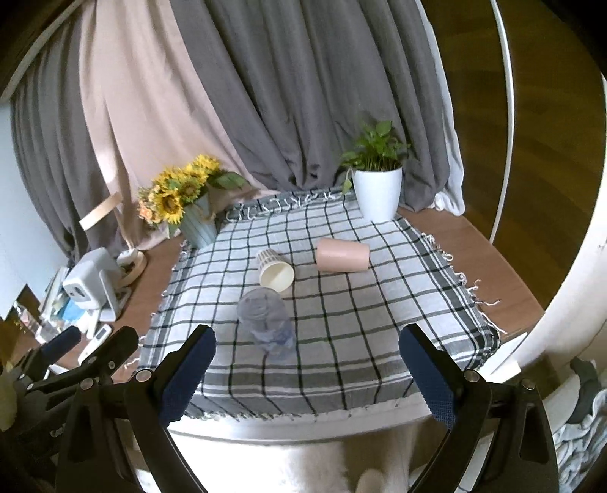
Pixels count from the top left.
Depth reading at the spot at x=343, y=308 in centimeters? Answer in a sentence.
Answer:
Measured from the camera, the spot at x=343, y=308 is 43.2 centimeters away.
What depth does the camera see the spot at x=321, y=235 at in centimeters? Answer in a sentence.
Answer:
The distance between the lens and the spot at x=321, y=235 is 63.2 centimeters.
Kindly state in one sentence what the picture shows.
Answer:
The picture shows a gripper facing a cloth-covered surface on which cups, a plant and flowers are arranged in front of curtains.
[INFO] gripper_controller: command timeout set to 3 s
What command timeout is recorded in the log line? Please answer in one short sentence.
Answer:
The recorded command timeout is 3 s.
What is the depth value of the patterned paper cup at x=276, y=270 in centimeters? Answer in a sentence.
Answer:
The image puts the patterned paper cup at x=276, y=270 at a depth of 47.1 centimeters.
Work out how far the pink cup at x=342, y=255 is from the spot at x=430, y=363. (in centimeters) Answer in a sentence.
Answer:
The straight-line distance between the pink cup at x=342, y=255 and the spot at x=430, y=363 is 39.6 centimeters.
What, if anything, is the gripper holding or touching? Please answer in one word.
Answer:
Nothing
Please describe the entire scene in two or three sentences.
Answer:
A checked black, grey and white cloth with fringed edges covers a wooden surface, and a pink cylindrical object, a patterned paper cup and a clear plastic cup rest on it. A green plant in a white pot and a container of yellow and orange flowers stand towards the back, in front of grey and pink curtains. Dark gripper jaws are visible in the foreground, and a pale device stands on the left.
